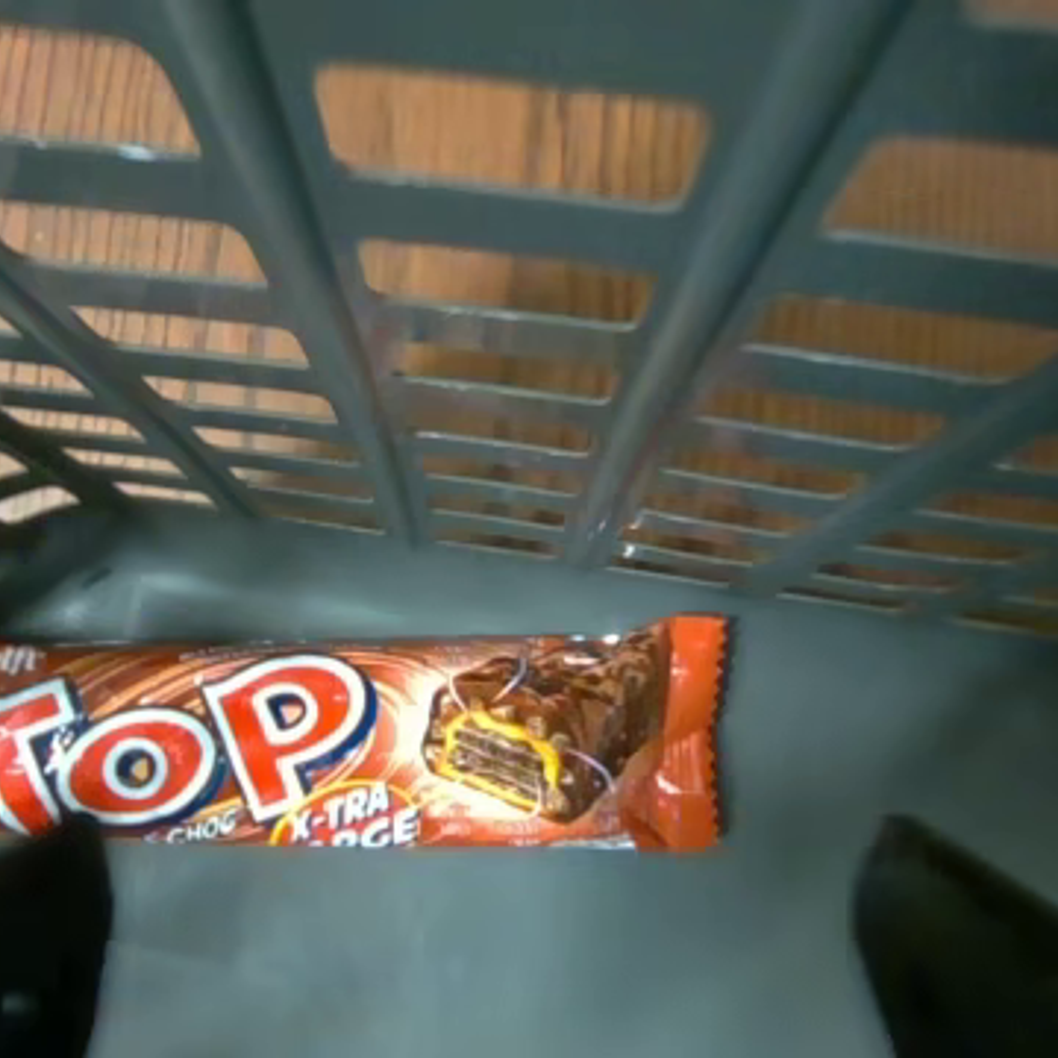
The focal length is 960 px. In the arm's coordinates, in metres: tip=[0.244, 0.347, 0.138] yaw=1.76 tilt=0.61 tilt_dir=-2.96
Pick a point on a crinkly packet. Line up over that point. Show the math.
Crinkly packet: pixel (518, 739)
Spot straight below the gripper: (469, 768)
Error right in the image ~ 0.009 m
Error up in the image ~ 0.006 m
Image right, in the arm's axes = (cos(yaw), sin(yaw)) = (cos(1.76), sin(1.76)) = (-0.188, 0.982)
Image up, in the arm's axes = (-sin(yaw), cos(yaw)) = (-0.982, -0.188)
Move = error right * image right + error up * image up = 0.009 * (-0.188, 0.982) + 0.006 * (-0.982, -0.188) = (-0.008, 0.008) m
Goal = tip + move = (0.244, 0.347) + (-0.008, 0.008) = (0.236, 0.355) m
Distance to move = sqrt((-0.008)**2 + 0.008**2) = 0.011 m
Lined up already (within 0.02 m)? 0.011 < 0.02, so yes
